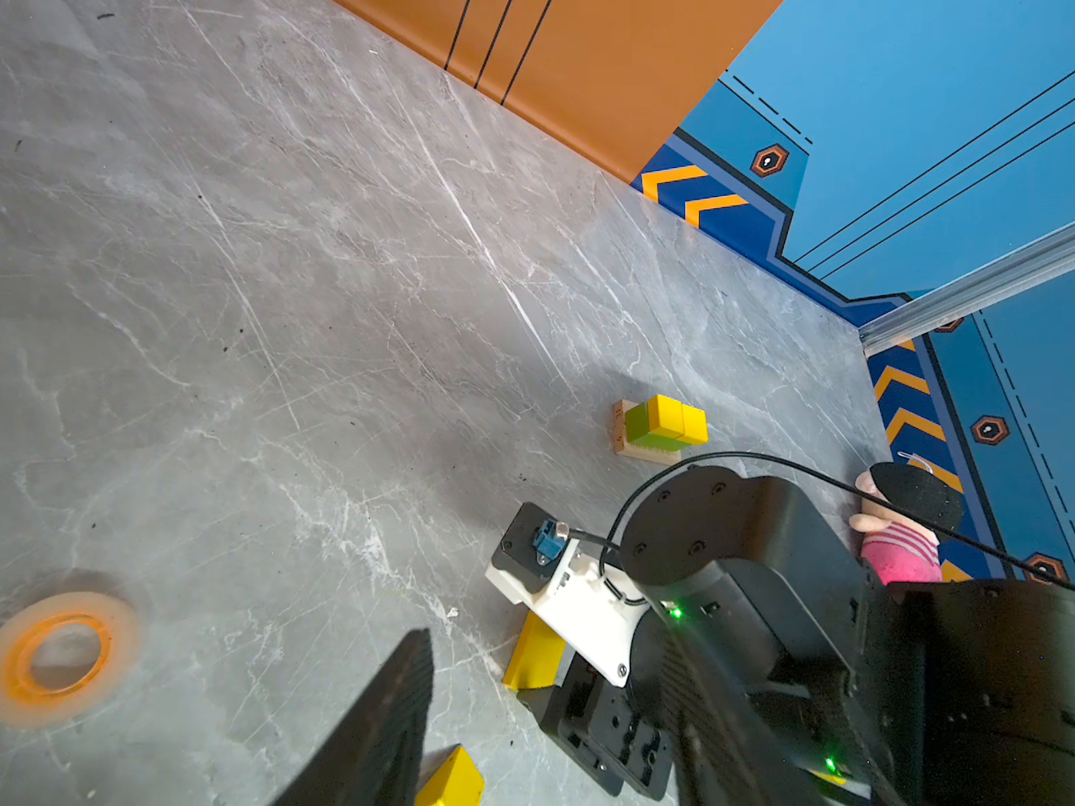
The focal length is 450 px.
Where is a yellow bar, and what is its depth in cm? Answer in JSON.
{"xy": [534, 653], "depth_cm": 31.7}
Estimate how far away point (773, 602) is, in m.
0.148
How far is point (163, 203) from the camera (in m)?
0.310
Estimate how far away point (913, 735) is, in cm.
15.7
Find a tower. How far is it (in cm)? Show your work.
Position in the image: (661, 429)
Edges: (614, 428), (708, 431)
Size in the image = sqrt((708 - 614)**2 + (431 - 428)**2) = 94 px
Real size ~ 8.7 cm
Distance = focal length * real size / size in the image = 450 * 8.7 / 94 = 41.6 cm
